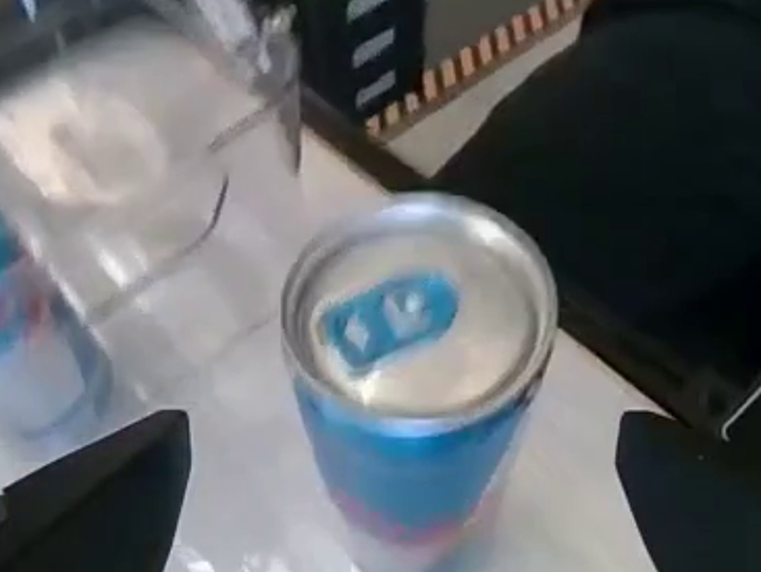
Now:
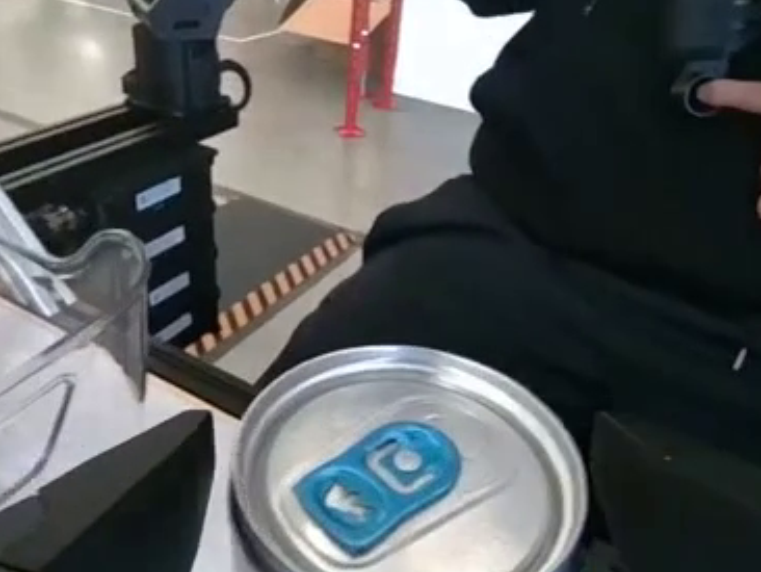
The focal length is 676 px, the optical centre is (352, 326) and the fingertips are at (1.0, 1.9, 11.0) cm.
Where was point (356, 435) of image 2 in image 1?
[378, 279]
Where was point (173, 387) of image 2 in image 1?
[344, 163]
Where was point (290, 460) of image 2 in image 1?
[327, 291]
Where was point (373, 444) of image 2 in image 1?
[389, 287]
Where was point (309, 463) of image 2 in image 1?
[339, 296]
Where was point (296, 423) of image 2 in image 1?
[338, 261]
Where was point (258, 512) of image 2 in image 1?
[294, 328]
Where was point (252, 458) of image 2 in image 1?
[299, 289]
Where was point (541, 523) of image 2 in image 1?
[512, 356]
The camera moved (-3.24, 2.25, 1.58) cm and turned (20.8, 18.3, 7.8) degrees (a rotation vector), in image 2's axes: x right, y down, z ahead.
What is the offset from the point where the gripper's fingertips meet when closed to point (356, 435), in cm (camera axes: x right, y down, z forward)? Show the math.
Match in image 1: (378, 279)
Lens distortion: small
With the camera's turn undone = (378, 279) rotated by (-20.8, -18.3, -7.8) degrees = (162, 548)
Disparity in x = 162 - 356 = -194 px
Pixels from centre = 162 - 352 = -190 px
Depth = (focal length · move right - pixels from centre · move ahead) / disparity = (676 · (-3.24) - (-190) · 1.58) / (-194) = (-2190.24 - (-300.2)) / (-194) = -1890.04 / (-194) = 9.7 cm
Right of the camera = (x - centre x) · depth / focal length = (356 - 352) · 9.7 / 676 = 0.1 cm
Down from the camera = (y - centre y) · depth / focal length = (435 - 326) · 9.7 / 676 = 1.6 cm
From the fingertips = (right, down, depth) - fingertips = (0.1, 1.6, 9.7) - (1.0, 1.9, 11.0) = (-0.9, -0.3, -1.3) cm
Between the fingers? yes
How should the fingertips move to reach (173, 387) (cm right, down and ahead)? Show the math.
Match in image 1: (344, 163)
Lens distortion: small
With the camera's turn undone = (344, 163) rotated by (-20.8, -18.3, -7.8) degrees = (114, 429)
Disparity in x = 114 - 173 = -59 px
Pixels from centre = 114 - 352 = -238 px
Depth = (focal length · move right - pixels from centre · move ahead) / disparity = (676 · (-3.24) - (-238) · 1.58) / (-59) = (-2190.24 - (-376.04)) / (-59) = -1814.2 / (-59) = 30.7 cm
Right of the camera = (x - centre x) · depth / focal length = (173 - 352) · 30.7 / 676 = -8.1 cm
Down from the camera = (y - centre y) · depth / focal length = (387 - 326) · 30.7 / 676 = 2.8 cm
From the fingertips = (right, down, depth) - fingertips = (-8.1, 2.8, 30.7) - (1.0, 1.9, 11.0) = (-9.1, 0.9, 19.7) cm
Between the fingers? no
